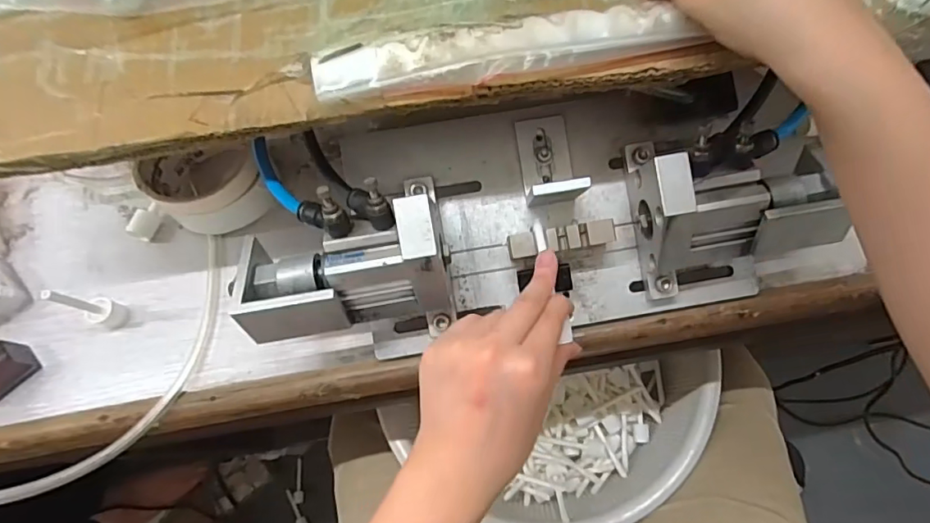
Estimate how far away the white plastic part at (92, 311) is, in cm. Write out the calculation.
Opposite edges: (43, 290), (127, 323)
True size ~ 6.3 cm
Apparent size = sqrt((127 - 43)**2 + (323 - 290)**2) = 90 px
Focal length ~ 510 px
Distance = focal length * true size / apparent size = 510 * 6.3 / 90 = 35.7 cm
